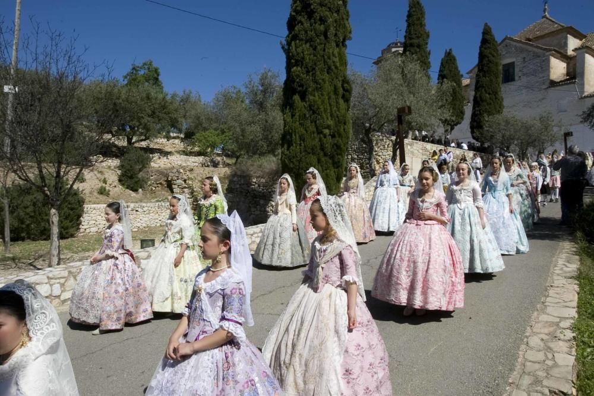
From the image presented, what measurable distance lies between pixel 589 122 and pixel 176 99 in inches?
1188

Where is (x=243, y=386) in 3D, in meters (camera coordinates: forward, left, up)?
(2.48, 0.31, -1.11)

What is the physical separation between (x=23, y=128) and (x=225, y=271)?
335 inches

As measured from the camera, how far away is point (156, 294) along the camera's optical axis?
5.80 m

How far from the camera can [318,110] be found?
1521cm

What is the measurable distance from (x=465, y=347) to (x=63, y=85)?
9426 millimetres

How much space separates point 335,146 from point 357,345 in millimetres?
12821

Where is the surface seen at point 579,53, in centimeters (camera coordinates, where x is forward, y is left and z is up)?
(3147, -2114, 1080)

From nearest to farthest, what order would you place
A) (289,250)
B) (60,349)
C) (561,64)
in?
(60,349) < (289,250) < (561,64)

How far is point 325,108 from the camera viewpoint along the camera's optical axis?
1528 centimetres

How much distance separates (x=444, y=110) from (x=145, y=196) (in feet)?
63.2

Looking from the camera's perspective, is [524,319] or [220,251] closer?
[220,251]

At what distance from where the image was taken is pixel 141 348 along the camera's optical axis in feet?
15.9

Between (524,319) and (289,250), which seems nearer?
(524,319)

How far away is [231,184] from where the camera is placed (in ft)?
72.3

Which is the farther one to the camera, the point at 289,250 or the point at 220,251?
the point at 289,250

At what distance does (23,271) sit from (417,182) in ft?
34.6

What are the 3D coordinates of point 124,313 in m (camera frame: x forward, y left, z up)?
(5.47, 2.24, -1.51)

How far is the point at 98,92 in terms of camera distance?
55.4ft

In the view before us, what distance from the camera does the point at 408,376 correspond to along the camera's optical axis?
3.89m

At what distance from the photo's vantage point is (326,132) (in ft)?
50.1

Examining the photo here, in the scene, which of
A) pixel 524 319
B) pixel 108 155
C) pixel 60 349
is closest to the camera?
pixel 60 349

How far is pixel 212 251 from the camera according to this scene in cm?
274
